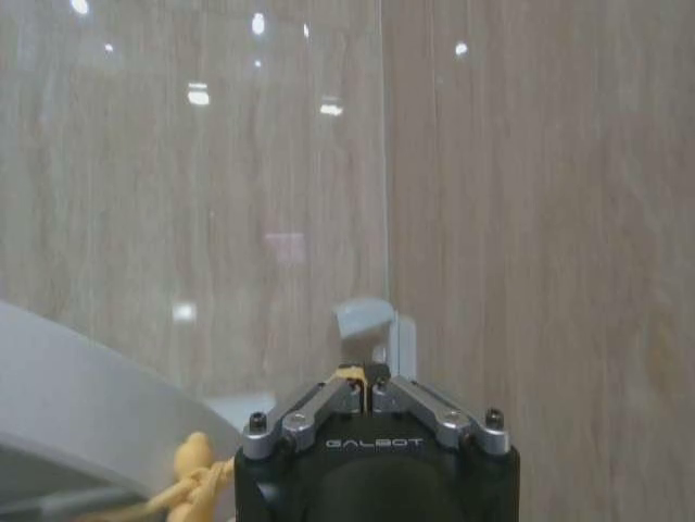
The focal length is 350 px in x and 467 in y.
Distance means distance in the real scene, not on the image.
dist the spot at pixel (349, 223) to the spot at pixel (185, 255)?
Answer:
The direct distance between the spot at pixel (349, 223) and the spot at pixel (185, 255) works out to 34.4 cm.
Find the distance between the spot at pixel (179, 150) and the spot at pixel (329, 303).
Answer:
Measured in 3D, the distance from the spot at pixel (179, 150) to the spot at pixel (329, 303) is 38.6 cm.
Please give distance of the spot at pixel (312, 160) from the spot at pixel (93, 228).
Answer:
Straight-line distance, the spot at pixel (312, 160) to the spot at pixel (93, 228): 43.4 cm.
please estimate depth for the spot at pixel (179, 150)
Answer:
From the lens, the spot at pixel (179, 150) is about 69.9 cm away.
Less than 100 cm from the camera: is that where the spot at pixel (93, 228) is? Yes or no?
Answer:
Yes.
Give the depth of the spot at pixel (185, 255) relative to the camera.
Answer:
Looking through the camera, the spot at pixel (185, 255) is about 69.9 cm away.
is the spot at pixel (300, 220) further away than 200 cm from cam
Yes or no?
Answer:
No.
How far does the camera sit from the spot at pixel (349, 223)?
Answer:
From the viewpoint of this photo, the spot at pixel (349, 223) is 79.0 cm away.
